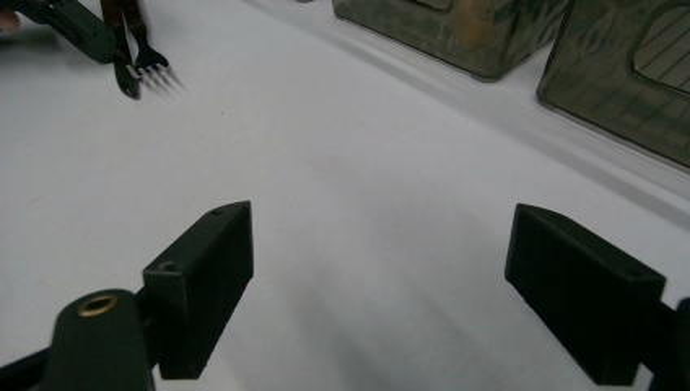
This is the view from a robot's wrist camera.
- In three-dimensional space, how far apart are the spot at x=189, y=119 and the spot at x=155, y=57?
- 8.7 cm
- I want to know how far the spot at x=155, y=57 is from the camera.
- 26.2 cm
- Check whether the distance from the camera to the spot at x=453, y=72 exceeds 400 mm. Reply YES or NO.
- NO
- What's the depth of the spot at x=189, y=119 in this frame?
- 21.5 cm
